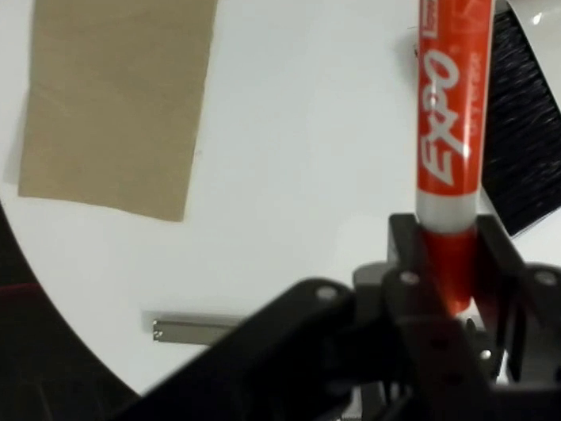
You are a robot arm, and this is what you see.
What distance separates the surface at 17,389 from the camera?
1360 mm
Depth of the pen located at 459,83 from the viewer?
135 mm
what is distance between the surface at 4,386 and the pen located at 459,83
1446 mm
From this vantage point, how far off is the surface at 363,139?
385 mm
